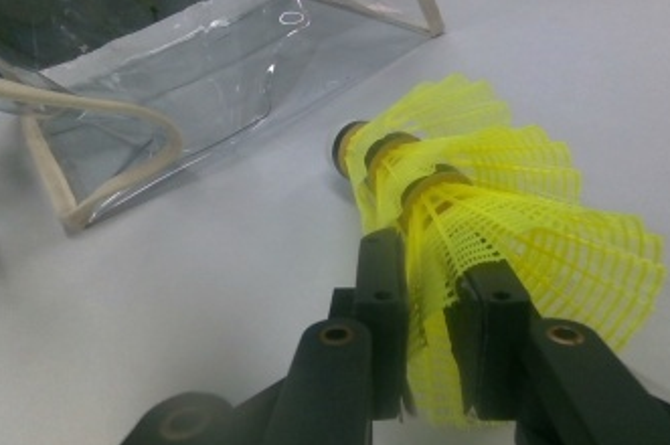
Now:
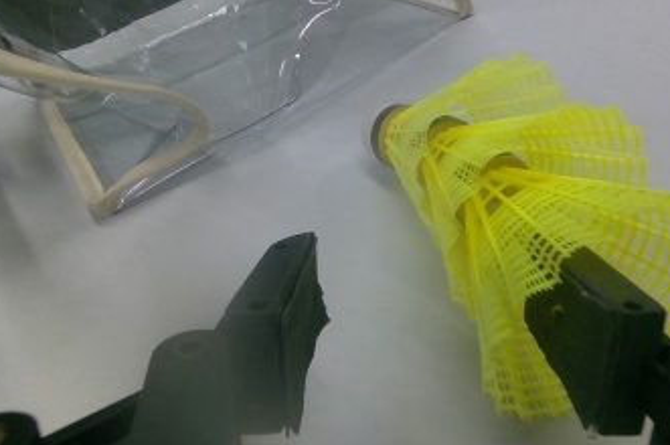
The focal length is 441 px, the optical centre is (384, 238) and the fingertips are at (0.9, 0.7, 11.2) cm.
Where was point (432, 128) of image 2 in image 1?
[383, 145]
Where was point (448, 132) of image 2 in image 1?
[397, 149]
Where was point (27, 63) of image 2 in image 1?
[2, 83]
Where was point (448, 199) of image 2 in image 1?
[385, 216]
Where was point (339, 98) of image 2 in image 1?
[308, 114]
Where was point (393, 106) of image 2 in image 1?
[355, 122]
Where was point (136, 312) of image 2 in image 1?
[103, 324]
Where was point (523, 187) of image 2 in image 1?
[453, 203]
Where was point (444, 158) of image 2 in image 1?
[388, 176]
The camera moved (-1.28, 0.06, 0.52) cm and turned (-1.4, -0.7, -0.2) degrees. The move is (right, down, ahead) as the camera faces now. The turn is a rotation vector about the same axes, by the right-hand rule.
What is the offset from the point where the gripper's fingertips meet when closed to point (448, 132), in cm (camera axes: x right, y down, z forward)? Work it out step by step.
In image 1: (397, 149)
Lens distortion: small
Corrected for the turn = (397, 149) rotated by (1.4, 0.7, 0.2) degrees = (403, 138)
Disparity in x = 403 − 448 = -45 px
Pixels from centre = 403 − 384 = 19 px
Depth = (focal length × move right − pixels from centre × move ahead) ÷ disparity = (441 × (-1.28) − 19 × 0.52) ÷ (-45) = (-564.48 − 9.88) ÷ (-45) = -574.36 ÷ (-45) = 12.8 cm
Right of the camera = (x − centre x) × depth ÷ focal length = (448 − 384) × 12.8 ÷ 441 = 1.9 cm
Down from the camera = (y − centre y) × depth ÷ focal length = (132 − 238) × 12.8 ÷ 441 = -3.1 cm
From the fingertips = (right, down, depth) − fingertips = (1.9, -3.1, 12.8) − (0.9, 0.7, 11.2) = (1.0, -3.8, 1.6) cm
Between the fingers? no
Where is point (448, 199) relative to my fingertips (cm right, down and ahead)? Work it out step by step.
In image 1: (385, 216)
Lens distortion: small
Corrected for the turn = (385, 216) rotated by (1.4, 0.7, 0.2) degrees = (390, 205)
Disparity in x = 390 − 448 = -58 px
Pixels from centre = 390 − 384 = 6 px
Depth = (focal length × move right − pixels from centre × move ahead) ÷ disparity = (441 × (-1.28) − 6 × 0.52) ÷ (-58) = (-564.48 − 3.12) ÷ (-58) = -567.6 ÷ (-58) = 9.8 cm
Right of the camera = (x − centre x) × depth ÷ focal length = (448 − 384) × 9.8 ÷ 441 = 1.4 cm
Down from the camera = (y − centre y) × depth ÷ focal length = (199 − 238) × 9.8 ÷ 441 = -0.9 cm
From the fingertips = (right, down, depth) − fingertips = (1.4, -0.9, 9.8) − (0.9, 0.7, 11.2) = (0.5, -1.6, -1.4) cm
Between the fingers? no
